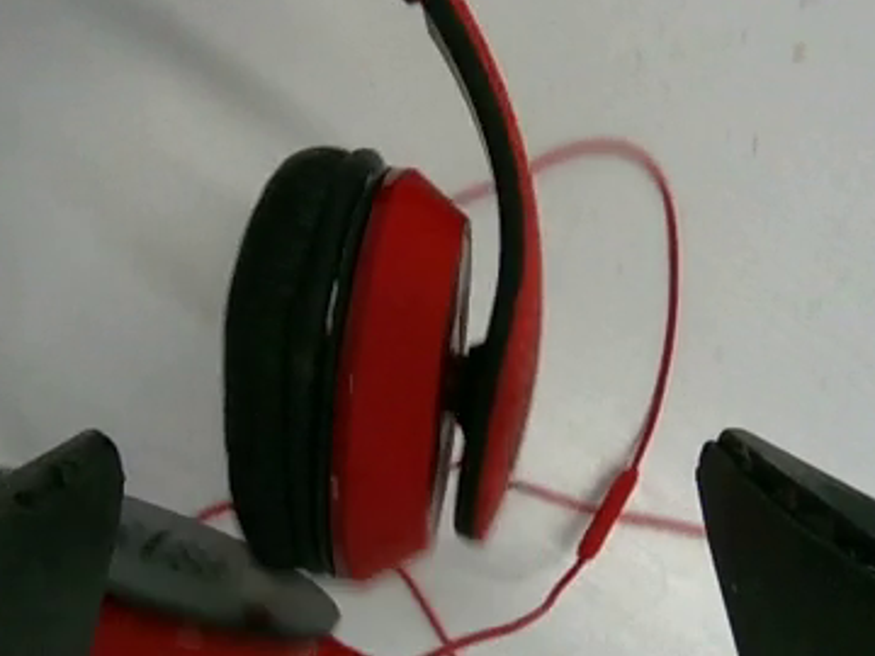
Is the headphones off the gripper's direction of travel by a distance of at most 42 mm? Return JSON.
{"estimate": true}
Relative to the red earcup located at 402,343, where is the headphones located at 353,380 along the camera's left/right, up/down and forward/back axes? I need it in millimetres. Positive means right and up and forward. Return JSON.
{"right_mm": -9, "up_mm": -7, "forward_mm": -5}
